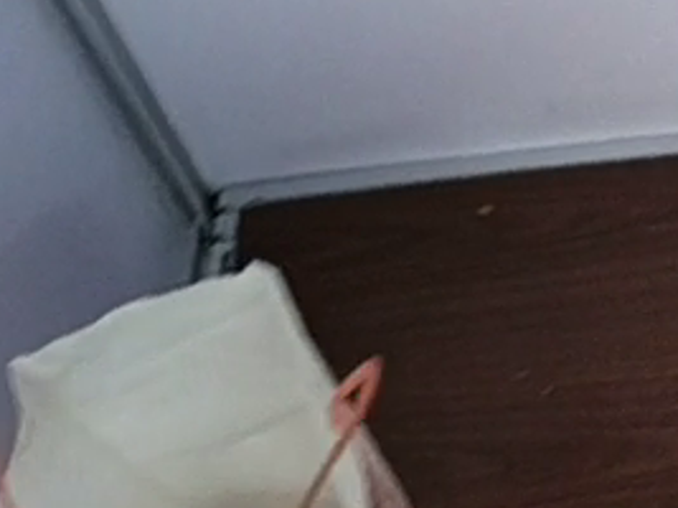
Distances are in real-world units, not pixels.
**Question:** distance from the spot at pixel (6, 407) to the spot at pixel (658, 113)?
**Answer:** approx 518 mm

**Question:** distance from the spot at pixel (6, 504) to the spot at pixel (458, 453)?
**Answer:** They're about 319 mm apart.

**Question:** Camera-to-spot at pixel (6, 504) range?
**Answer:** I'd estimate 292 mm.

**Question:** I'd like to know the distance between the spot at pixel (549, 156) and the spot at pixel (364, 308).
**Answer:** ~195 mm

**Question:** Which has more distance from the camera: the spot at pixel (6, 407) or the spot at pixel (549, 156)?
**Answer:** The spot at pixel (549, 156) is the more distant one.

